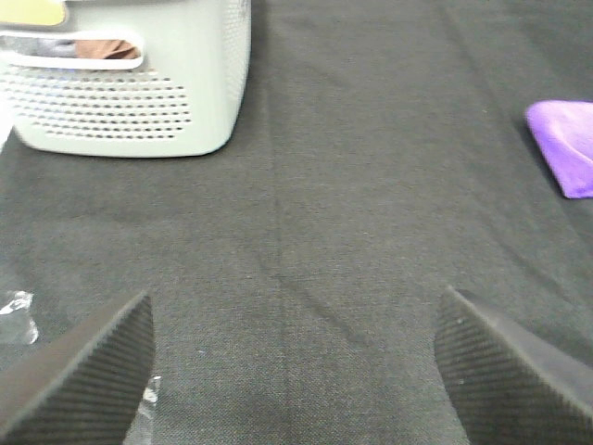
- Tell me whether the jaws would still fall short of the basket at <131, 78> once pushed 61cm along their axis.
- No.
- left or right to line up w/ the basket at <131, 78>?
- Left.
